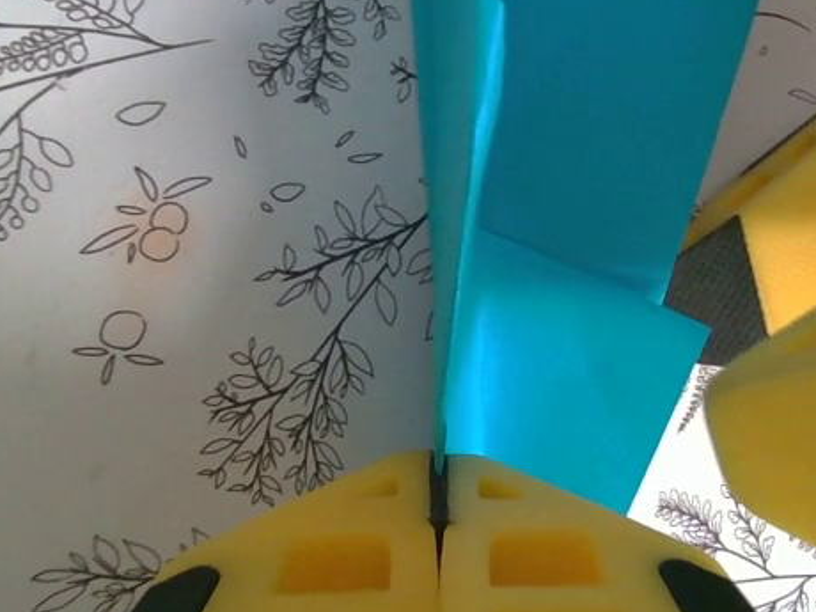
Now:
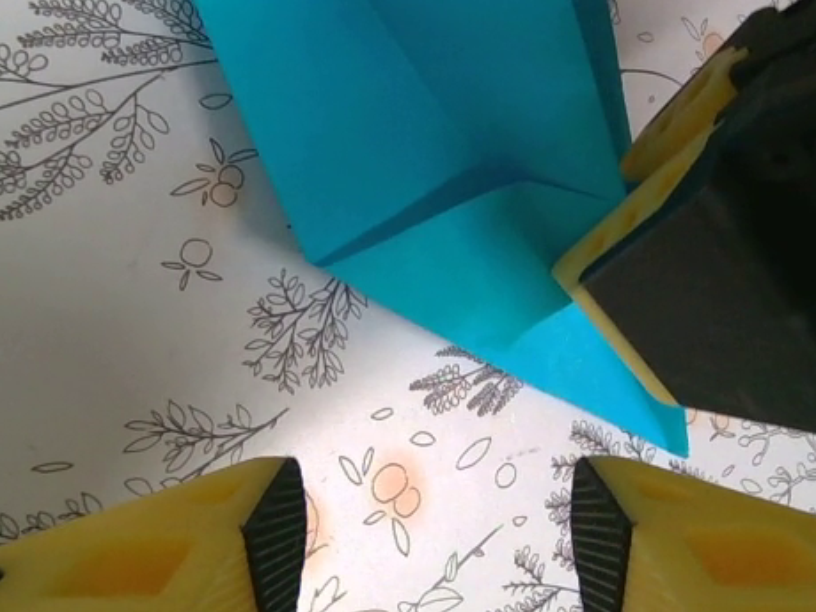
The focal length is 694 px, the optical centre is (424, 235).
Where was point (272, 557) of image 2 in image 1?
on the gripper
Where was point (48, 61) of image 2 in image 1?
out of view
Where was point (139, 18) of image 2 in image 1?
[18, 3]
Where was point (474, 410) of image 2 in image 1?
hidden
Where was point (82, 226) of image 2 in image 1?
out of view
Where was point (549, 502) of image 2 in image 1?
hidden
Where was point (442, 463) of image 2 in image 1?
hidden
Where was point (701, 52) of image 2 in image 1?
out of view
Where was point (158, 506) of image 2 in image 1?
on the gripper
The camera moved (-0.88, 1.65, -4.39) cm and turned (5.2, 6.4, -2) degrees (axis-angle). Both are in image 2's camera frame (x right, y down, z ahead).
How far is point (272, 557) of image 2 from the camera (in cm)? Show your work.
Same point in image 1: it moves with the camera, so can't triangulate
Estimated depth: about 7.8 cm
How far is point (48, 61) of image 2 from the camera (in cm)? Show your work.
Same point in image 1: out of view, so can't triangulate
Estimated depth: about 12.2 cm
